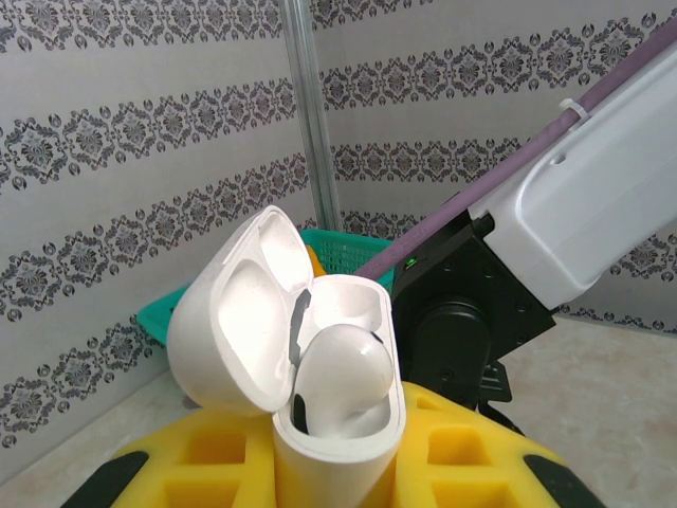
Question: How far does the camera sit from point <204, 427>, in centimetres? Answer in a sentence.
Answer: The estimated depth of point <204, 427> from the camera is 7.1 cm.

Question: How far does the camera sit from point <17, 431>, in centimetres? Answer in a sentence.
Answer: The estimated depth of point <17, 431> from the camera is 47.6 cm.

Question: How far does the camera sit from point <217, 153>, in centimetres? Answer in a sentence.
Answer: The estimated depth of point <217, 153> from the camera is 65.3 cm.

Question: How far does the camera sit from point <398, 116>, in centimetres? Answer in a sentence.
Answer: The estimated depth of point <398, 116> from the camera is 70.2 cm.

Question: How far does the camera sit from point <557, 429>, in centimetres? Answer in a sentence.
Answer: The estimated depth of point <557, 429> from the camera is 42.1 cm.

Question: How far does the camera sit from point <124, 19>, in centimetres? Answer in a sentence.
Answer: The estimated depth of point <124, 19> from the camera is 51.6 cm.

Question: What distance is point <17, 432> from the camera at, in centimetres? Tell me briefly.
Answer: The photo places point <17, 432> at a depth of 47.6 cm.

